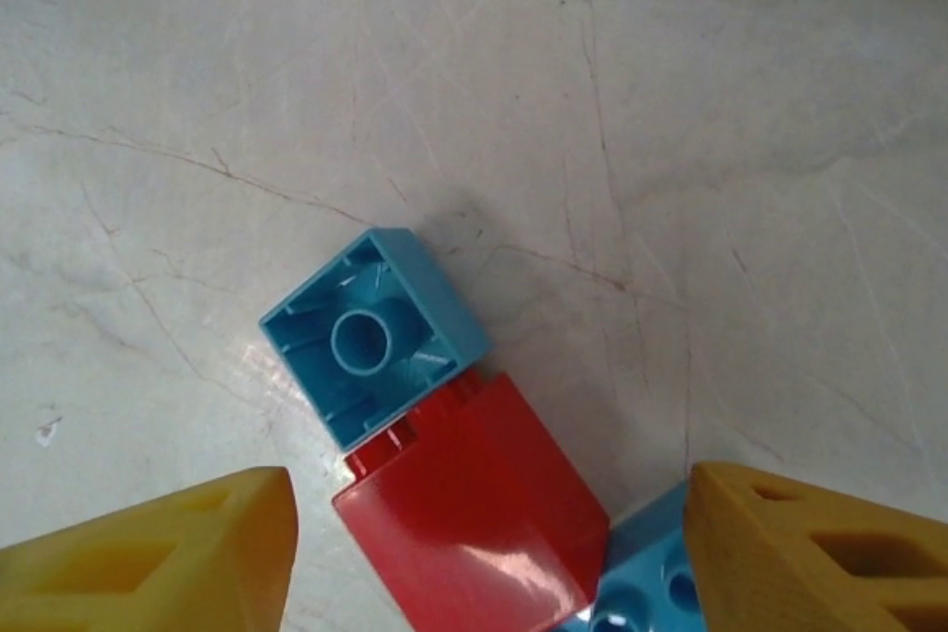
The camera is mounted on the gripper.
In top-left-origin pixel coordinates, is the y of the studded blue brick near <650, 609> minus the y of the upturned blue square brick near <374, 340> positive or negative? Positive.
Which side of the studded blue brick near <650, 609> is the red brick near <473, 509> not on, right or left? Right.
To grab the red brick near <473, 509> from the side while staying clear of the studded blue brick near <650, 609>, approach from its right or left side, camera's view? Left.
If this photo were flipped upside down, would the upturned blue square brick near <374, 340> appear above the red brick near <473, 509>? No.
